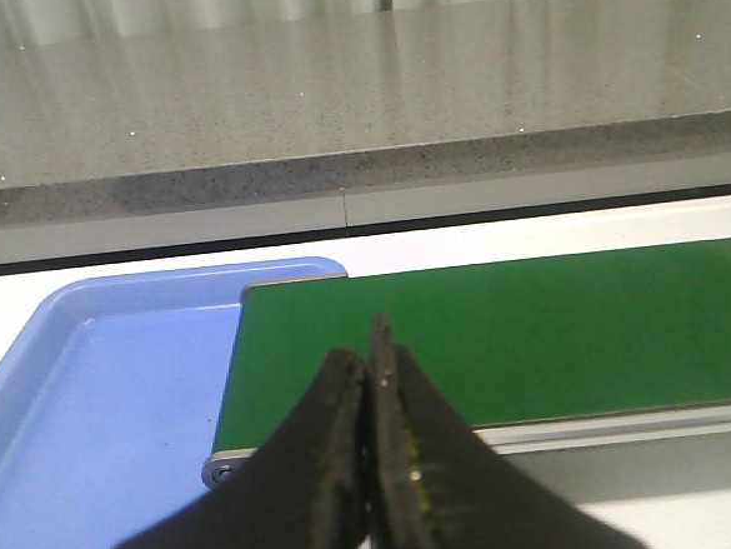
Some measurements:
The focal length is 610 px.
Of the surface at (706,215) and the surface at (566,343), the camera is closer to the surface at (566,343).
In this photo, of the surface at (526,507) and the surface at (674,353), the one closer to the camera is the surface at (526,507).
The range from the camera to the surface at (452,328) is 39.8 cm.
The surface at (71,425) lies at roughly 44.6 cm from the camera.
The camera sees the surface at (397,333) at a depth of 39.9 cm.
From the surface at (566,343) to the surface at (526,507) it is 32.6 cm.
